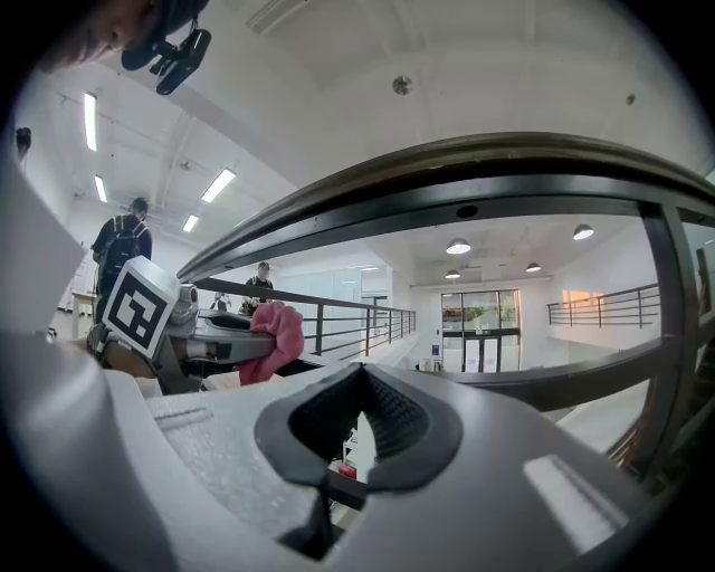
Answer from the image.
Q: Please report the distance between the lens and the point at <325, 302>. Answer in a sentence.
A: Measured from the camera, the point at <325, 302> is 5.7 ft away.
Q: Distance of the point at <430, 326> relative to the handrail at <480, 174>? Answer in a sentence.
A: The distance from the handrail at <480, 174> to the point at <430, 326> is 23.2 ft.
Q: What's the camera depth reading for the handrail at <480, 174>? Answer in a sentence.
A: The picture puts the handrail at <480, 174> at a depth of 0.4 ft.
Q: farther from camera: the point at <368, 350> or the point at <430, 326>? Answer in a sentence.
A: Given the point at <368, 350> and the point at <430, 326>, the farther one from the lens is the point at <430, 326>.
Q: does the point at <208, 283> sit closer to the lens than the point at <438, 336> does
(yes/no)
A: yes
